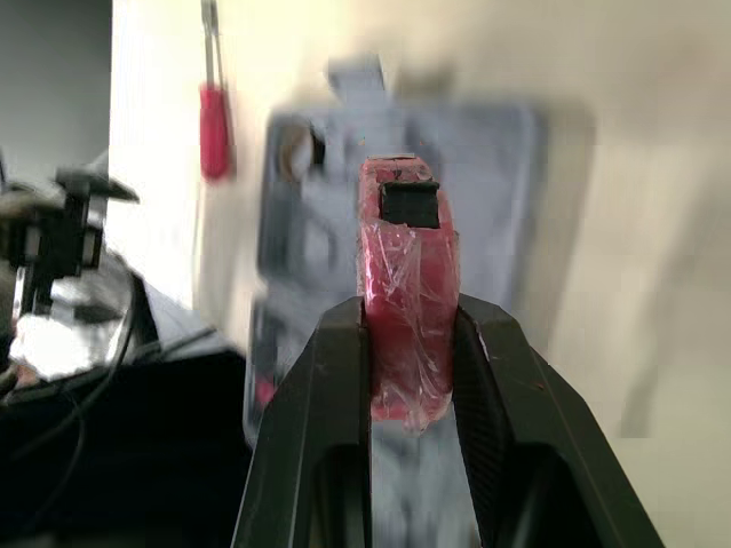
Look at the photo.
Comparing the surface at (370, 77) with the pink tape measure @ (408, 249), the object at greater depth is the surface at (370, 77).
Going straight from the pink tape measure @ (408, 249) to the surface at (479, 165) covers 132 millimeters.
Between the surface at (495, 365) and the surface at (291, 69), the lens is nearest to the surface at (495, 365).
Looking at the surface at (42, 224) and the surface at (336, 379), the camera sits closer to the surface at (336, 379).
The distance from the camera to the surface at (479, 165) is 199 millimeters.
